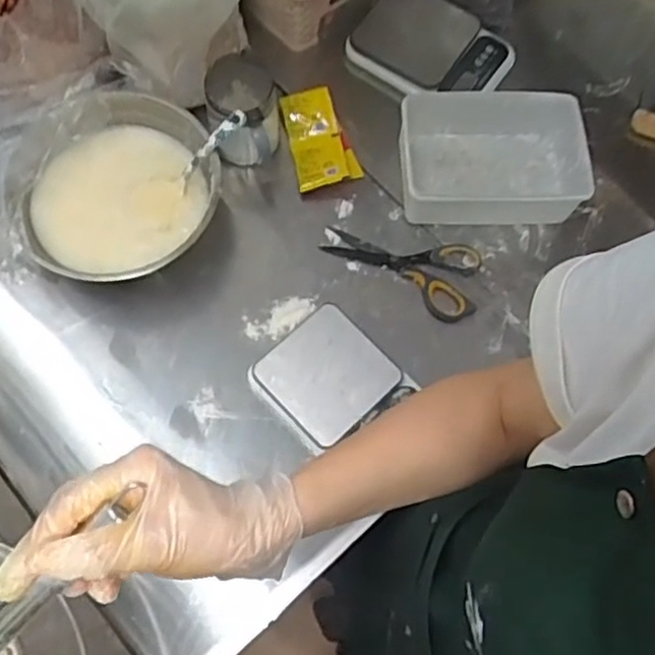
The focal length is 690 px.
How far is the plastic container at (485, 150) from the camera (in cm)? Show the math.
Opposite edges: (400, 159), (591, 159)
Physical size parallel to the image plane ≈ 22.9 cm
Size in the image = 591 - 400 = 191 px
Depth = focal length · physical size / size in the image = 690 · 22.9 / 191 = 82.7 cm
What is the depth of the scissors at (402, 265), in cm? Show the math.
Opposite edges: (319, 247), (478, 269)
Physical size parallel to the image plane ≈ 19.3 cm
Size in the image = √((478 - 319)² + (269 - 247)²) = 161 px
Depth = focal length · physical size / size in the image = 690 · 19.3 / 161 = 82.7 cm
